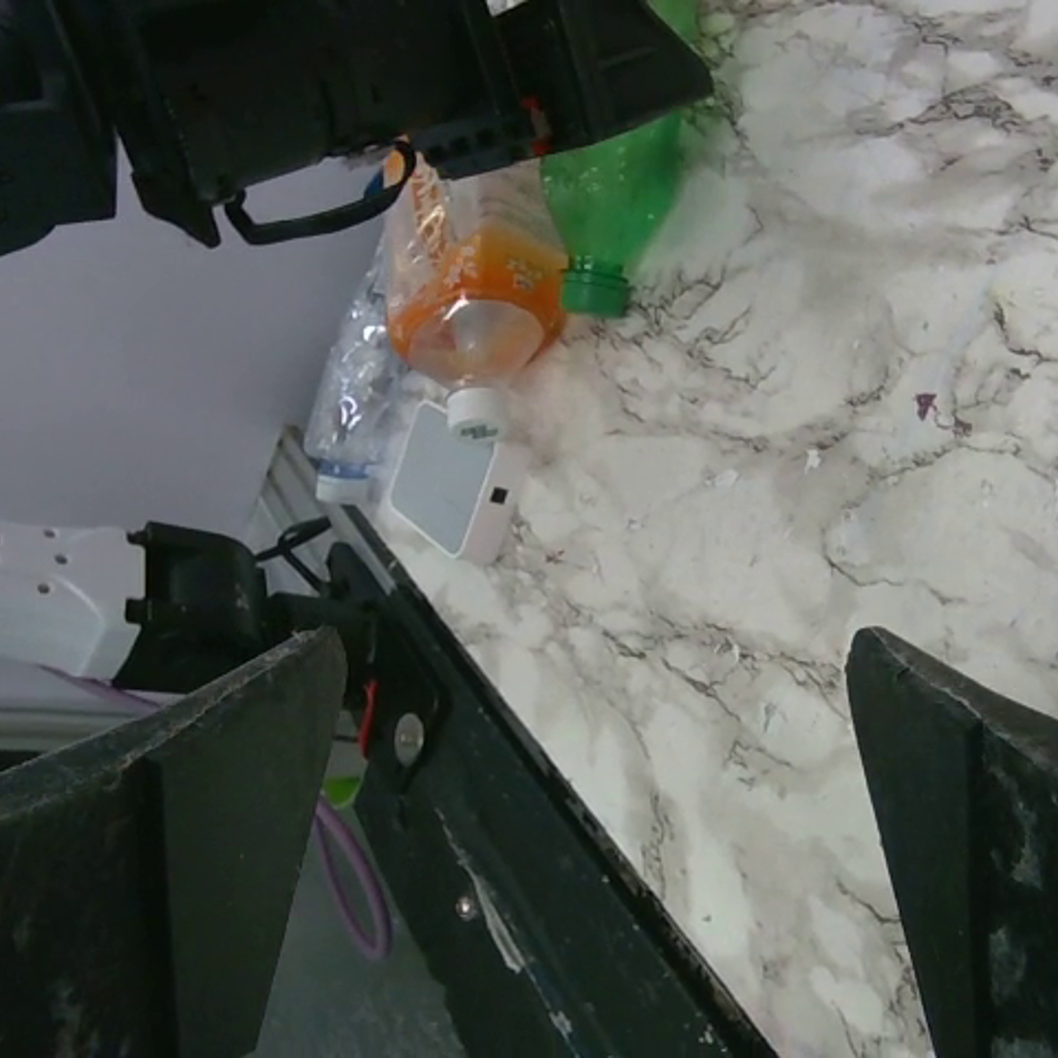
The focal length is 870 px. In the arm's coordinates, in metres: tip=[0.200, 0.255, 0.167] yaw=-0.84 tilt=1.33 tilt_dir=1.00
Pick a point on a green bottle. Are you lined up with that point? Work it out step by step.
Green bottle: pixel (611, 188)
Where the gripper would land if lowered straight down: (1004, 722)
Gap right in the picture ≈ -0.120 m
Gap up in the picture ≈ 0.246 m
Picture right, in the arm's axes = (cos(yaw), sin(yaw)) = (cos(-0.84), sin(-0.84)) = (0.667, -0.745)
Picture up, in the arm's axes = (-sin(yaw), cos(yaw)) = (0.745, 0.667)
Move = gap right × picture right + gap up × picture up = -0.120 × (0.667, -0.745) + 0.246 × (0.745, 0.667) = (0.103, 0.253) m
Goal = tip + move = (0.200, 0.255) + (0.103, 0.253) = (0.303, 0.508) m
Distance to move = √(0.103² + 0.253²) = 0.273 m
Lined up (within 0.02 m)? 0.273 ≥ 0.02, so no
